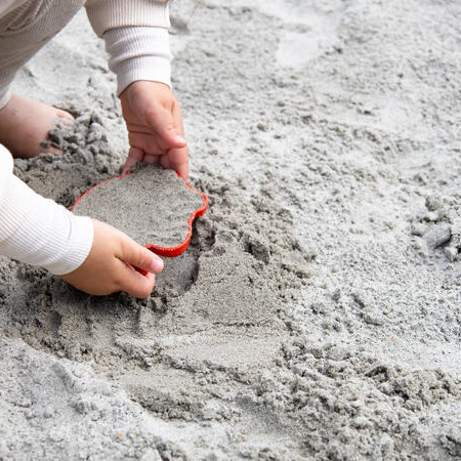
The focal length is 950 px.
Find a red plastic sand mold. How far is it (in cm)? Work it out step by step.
Pixel: (156, 247)
Opposite edges: (86, 191), (191, 234)
Span in the image = sqrt((191 - 86)^2 + (234 - 191)^2) = 113 px
Physical span: about 9.0 cm
Distance from the camera = focal length * physical span / span in the image = 950 * 9.0 / 113 = 75.7 cm
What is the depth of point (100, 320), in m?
0.730
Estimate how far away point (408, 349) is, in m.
0.713
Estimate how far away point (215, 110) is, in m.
0.945
